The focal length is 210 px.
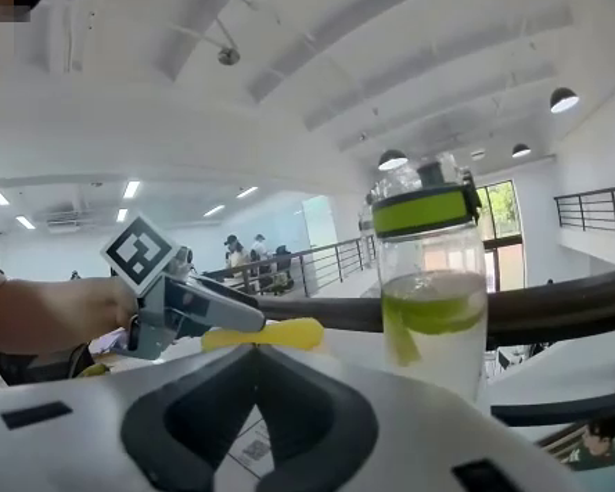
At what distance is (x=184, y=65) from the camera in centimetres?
164.0

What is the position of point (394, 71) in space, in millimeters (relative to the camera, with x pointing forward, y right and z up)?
(2962, 1637, 2932)

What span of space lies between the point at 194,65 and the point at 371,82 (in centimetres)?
297.5

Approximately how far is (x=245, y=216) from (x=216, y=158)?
3277 millimetres

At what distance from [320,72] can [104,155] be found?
10.561 feet

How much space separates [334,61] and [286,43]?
85.3 centimetres

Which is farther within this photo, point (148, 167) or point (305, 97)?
point (305, 97)

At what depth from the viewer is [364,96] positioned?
132.33 inches

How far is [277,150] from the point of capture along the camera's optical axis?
10.996ft

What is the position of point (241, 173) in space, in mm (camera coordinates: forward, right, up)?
(2668, -877, 996)

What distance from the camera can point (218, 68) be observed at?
6.757 feet

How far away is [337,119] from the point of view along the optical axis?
4.096 m

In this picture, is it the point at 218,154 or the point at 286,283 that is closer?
the point at 218,154

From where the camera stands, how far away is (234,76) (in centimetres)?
234.7

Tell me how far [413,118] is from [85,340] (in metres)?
5.625

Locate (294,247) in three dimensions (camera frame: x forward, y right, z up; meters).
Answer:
(5.306, -0.325, -0.039)

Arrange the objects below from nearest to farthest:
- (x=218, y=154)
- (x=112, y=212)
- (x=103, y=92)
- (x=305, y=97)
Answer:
(x=103, y=92)
(x=218, y=154)
(x=305, y=97)
(x=112, y=212)

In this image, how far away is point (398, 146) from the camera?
548.5 cm

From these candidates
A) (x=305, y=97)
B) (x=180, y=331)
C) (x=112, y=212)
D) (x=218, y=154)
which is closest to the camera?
(x=180, y=331)

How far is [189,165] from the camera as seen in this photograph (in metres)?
2.034

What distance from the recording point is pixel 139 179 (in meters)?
1.606

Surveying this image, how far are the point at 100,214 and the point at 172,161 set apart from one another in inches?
191.03

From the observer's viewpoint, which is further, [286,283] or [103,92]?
[286,283]
